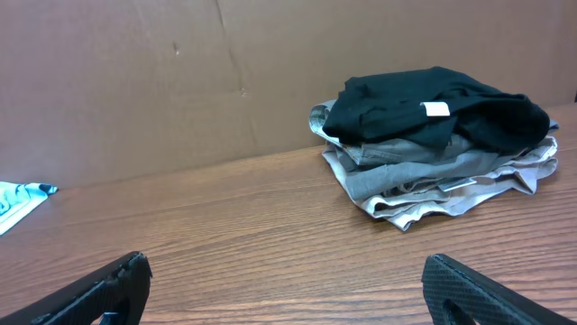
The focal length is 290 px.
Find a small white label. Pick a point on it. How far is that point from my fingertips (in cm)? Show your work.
Where the fingertips would meet: pixel (285, 268), depth ≈ 9.5 cm
Small white label: pixel (437, 107), depth ≈ 35.6 cm
Ahead = object depth − fingertip depth = 35.6 − 9.5 = 26.1 cm
Right of the fingertips ≈ 18.6 cm
Down from the fingertips ≈ -10.0 cm
Distance = √(ahead² + right² + down²) = √(26.1² + 18.6² + (-10.0)²) = 33.6 cm
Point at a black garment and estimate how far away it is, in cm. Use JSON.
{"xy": [377, 114], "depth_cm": 36.7}
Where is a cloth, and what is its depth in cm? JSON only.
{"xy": [22, 198], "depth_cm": 66.7}
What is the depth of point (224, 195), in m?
0.524
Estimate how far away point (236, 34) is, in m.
0.545
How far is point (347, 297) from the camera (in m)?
0.289
